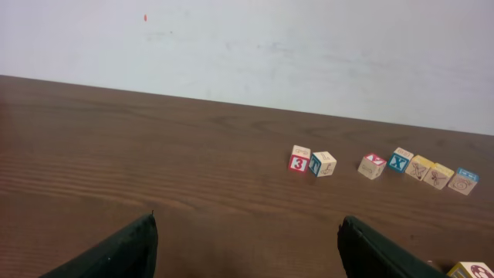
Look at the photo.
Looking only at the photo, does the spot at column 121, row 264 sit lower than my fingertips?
yes
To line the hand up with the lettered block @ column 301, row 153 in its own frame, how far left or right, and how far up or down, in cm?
right: 8.5 centimetres, down: 12.7 centimetres
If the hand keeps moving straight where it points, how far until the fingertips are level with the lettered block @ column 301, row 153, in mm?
285 millimetres
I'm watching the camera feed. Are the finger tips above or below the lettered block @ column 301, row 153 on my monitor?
below
